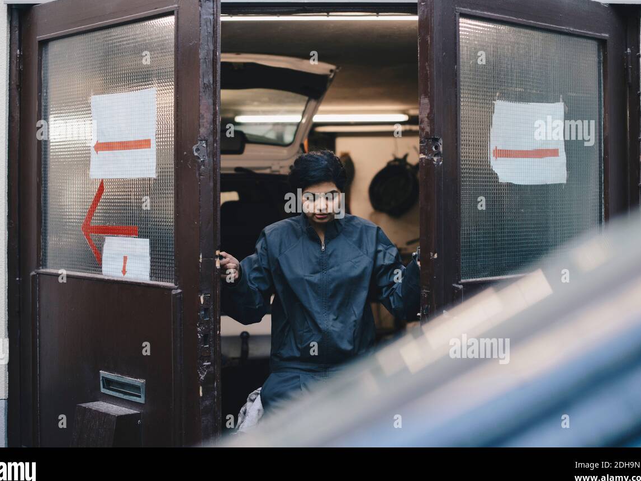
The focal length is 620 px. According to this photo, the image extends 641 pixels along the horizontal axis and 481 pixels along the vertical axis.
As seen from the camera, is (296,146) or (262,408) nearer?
(262,408)

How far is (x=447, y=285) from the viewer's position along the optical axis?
2.50 meters

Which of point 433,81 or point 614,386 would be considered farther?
point 433,81

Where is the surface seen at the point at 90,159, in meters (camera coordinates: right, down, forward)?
(-1.08, -0.38, 2.93)

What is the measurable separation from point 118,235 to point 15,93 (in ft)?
3.81

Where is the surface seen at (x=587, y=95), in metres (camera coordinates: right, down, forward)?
(1.33, -0.73, 3.13)

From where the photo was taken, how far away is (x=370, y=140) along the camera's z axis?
28.5ft

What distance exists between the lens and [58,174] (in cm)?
309

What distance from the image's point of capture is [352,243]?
3.14 metres

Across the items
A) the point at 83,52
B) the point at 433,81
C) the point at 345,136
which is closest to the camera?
the point at 433,81

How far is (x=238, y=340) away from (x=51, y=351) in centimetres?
160

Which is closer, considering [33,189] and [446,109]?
[446,109]

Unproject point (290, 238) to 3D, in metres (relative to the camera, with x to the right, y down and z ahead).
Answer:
(-0.15, -0.01, 3.15)

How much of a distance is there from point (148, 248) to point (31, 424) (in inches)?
55.3

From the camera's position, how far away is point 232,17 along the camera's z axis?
3.57 meters

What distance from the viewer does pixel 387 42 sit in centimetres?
502

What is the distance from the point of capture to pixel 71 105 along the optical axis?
3.01m

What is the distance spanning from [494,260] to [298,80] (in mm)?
3188

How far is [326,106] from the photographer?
7.59 m

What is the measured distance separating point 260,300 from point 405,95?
4791 millimetres

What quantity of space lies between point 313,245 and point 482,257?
85 cm

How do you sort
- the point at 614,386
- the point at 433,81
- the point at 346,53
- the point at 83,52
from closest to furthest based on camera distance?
the point at 614,386, the point at 433,81, the point at 83,52, the point at 346,53

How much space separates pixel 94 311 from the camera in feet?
9.40
